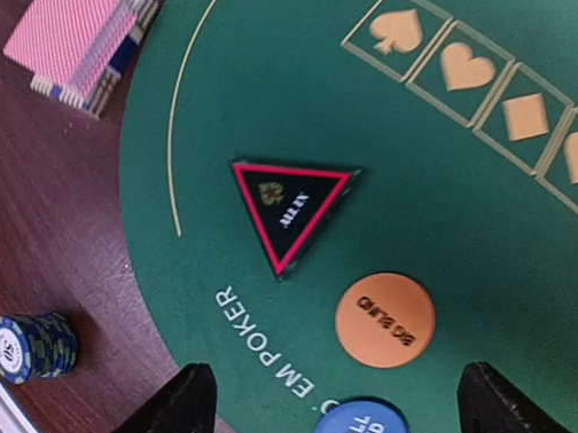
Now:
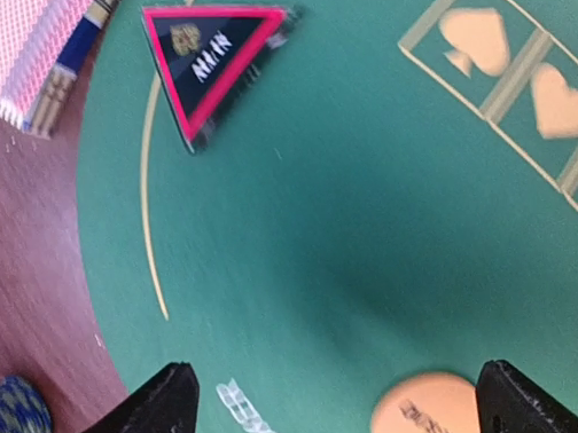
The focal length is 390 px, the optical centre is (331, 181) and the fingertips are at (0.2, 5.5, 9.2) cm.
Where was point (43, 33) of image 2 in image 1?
[100, 44]
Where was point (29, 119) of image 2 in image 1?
[87, 102]
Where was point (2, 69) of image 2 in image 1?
[70, 66]
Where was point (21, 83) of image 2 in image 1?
[84, 77]
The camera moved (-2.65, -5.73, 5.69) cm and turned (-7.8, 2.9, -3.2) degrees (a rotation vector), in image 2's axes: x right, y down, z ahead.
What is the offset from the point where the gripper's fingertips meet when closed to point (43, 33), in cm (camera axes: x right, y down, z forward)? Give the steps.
Match in image 1: (100, 44)
Lens distortion: too large to triangulate
Estimated depth ≈ 12.0 cm
Right of the camera ≈ -11.7 cm
Down from the camera ≈ -6.0 cm
Offset = (right, down, depth) - fingertips = (-11.7, -6.0, 12.0) - (0.2, 5.5, 9.2) = (-11.9, -11.5, 2.8) cm
Between the fingers? no
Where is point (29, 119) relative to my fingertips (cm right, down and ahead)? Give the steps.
Match in image 1: (87, 102)
Lens distortion: too large to triangulate
Estimated depth ≈ 13.1 cm
Right of the camera ≈ -13.0 cm
Down from the camera ≈ -2.7 cm
Offset = (right, down, depth) - fingertips = (-13.0, -2.7, 13.1) - (0.2, 5.5, 9.2) = (-13.2, -8.2, 3.9) cm
Between the fingers? no
